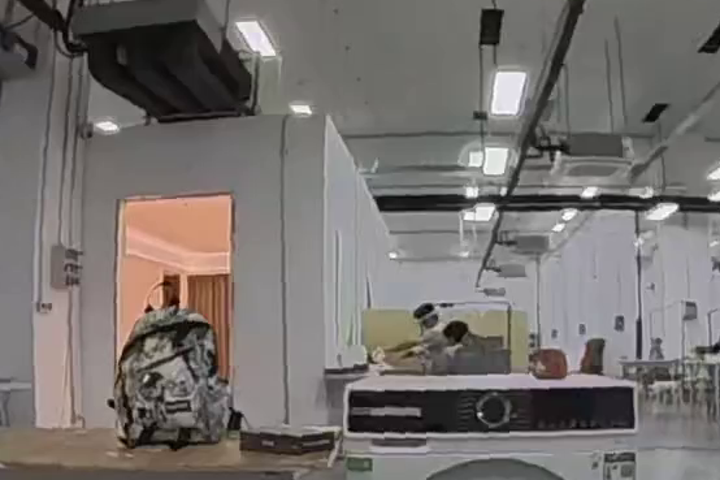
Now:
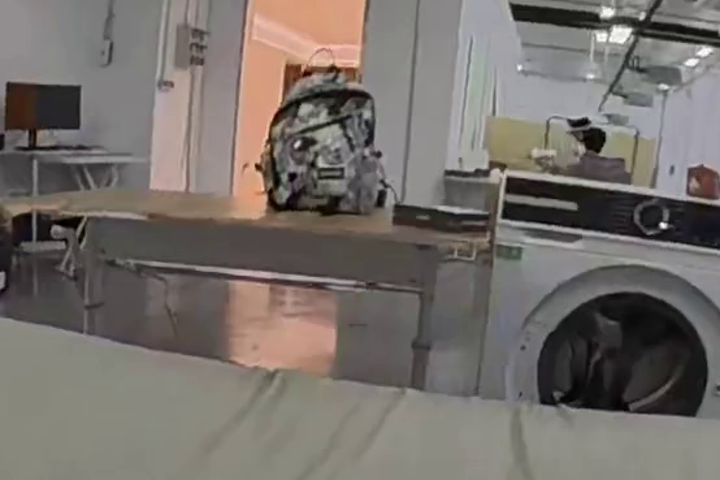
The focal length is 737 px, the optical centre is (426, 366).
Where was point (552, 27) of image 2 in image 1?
[419, 213]
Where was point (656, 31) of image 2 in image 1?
[519, 204]
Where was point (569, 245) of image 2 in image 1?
[418, 449]
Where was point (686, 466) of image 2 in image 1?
out of view
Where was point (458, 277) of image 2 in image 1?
out of view
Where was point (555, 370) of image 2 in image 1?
out of view
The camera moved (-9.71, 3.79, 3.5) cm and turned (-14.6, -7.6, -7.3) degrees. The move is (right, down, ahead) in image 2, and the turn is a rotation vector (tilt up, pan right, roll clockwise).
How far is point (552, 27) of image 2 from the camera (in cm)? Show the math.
In image 1: (419, 213)
Lens distortion: too large to triangulate
Depth by eye ~ 717.1 cm
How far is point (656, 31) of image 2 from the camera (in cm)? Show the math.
In image 1: (519, 204)
Lens distortion: too large to triangulate
Depth by eye ~ 676.4 cm
